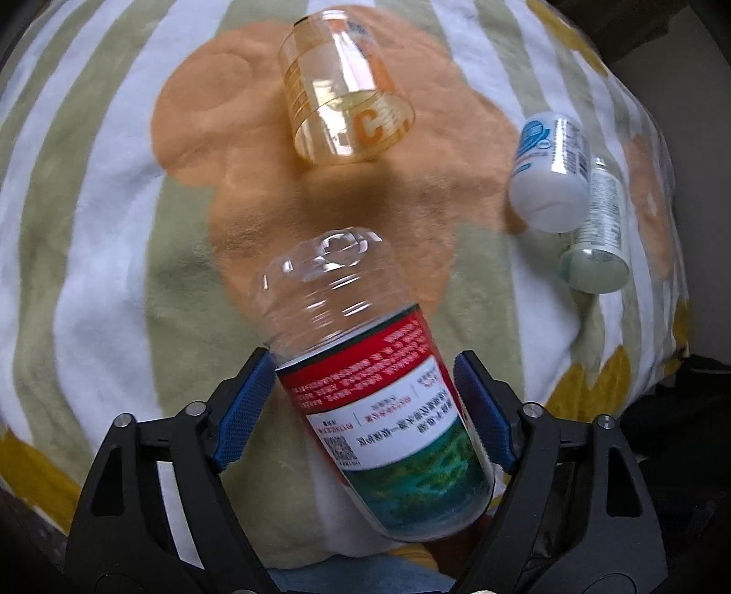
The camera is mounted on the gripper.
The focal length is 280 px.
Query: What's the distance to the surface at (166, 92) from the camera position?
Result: 116 millimeters
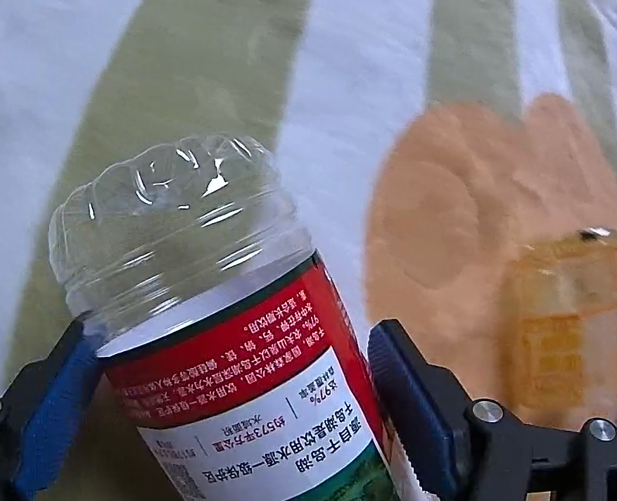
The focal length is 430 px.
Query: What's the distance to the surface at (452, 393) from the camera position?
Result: 84 millimeters
